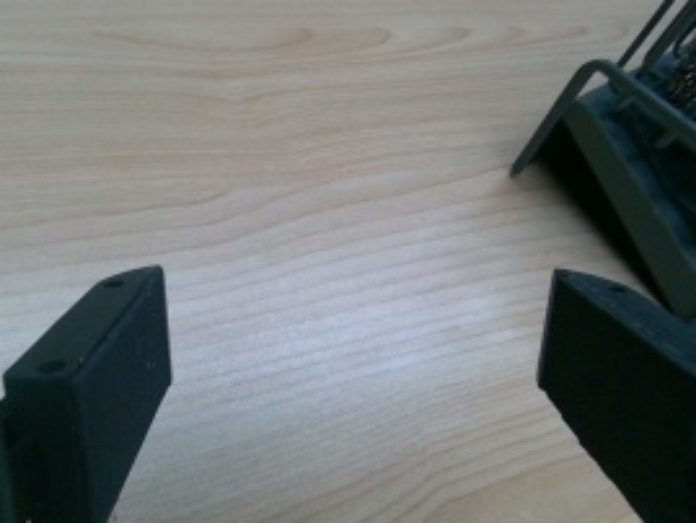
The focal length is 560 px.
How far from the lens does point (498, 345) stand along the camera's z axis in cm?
19.4

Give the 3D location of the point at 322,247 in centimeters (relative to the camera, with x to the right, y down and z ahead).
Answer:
(-0.9, -0.5, 19.8)

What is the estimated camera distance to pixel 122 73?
221 millimetres

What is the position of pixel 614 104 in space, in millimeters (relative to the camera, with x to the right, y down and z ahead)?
(98, -58, 216)

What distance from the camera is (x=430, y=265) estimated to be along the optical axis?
0.207 meters

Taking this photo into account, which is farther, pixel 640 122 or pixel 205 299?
pixel 640 122

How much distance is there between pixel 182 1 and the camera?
259mm

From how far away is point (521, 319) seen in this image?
0.668 feet

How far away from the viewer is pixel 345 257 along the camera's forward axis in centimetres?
19.8

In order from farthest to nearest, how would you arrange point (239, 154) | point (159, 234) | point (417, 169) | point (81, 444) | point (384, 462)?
point (417, 169), point (239, 154), point (159, 234), point (384, 462), point (81, 444)

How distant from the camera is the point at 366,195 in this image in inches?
8.60

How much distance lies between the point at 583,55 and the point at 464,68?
84mm

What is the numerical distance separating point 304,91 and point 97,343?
19.5 centimetres

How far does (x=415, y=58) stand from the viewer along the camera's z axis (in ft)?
0.924

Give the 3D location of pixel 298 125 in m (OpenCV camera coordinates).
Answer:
(-0.021, -0.056, 0.231)

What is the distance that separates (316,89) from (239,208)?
0.079 m

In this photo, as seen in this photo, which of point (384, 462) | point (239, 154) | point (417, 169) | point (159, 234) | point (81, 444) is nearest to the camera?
point (81, 444)

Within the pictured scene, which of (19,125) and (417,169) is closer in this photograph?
(19,125)

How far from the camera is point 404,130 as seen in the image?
246mm

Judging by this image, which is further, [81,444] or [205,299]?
[205,299]

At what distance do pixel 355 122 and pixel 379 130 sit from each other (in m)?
0.010

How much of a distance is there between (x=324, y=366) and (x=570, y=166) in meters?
0.158

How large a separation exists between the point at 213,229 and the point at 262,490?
87 mm
